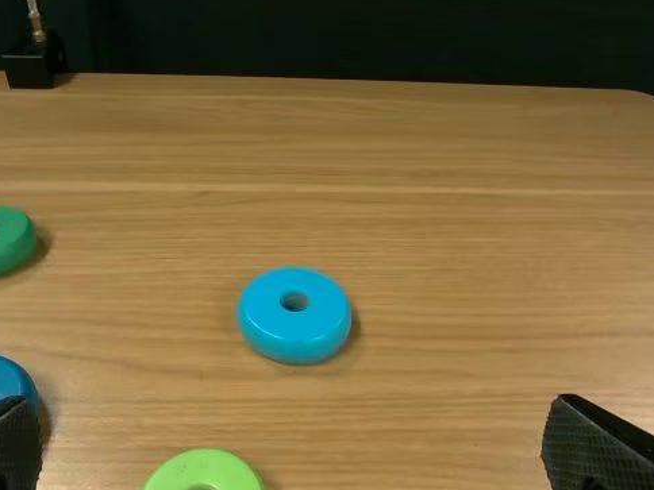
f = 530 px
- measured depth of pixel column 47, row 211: 0.363 m
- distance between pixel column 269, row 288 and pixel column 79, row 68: 0.527 m
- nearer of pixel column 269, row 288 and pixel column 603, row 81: Pixel column 269, row 288
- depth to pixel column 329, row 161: 0.456 m
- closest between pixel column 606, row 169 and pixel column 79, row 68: Pixel column 606, row 169
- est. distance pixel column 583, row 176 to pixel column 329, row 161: 0.227 m
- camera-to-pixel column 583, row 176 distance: 0.479 m
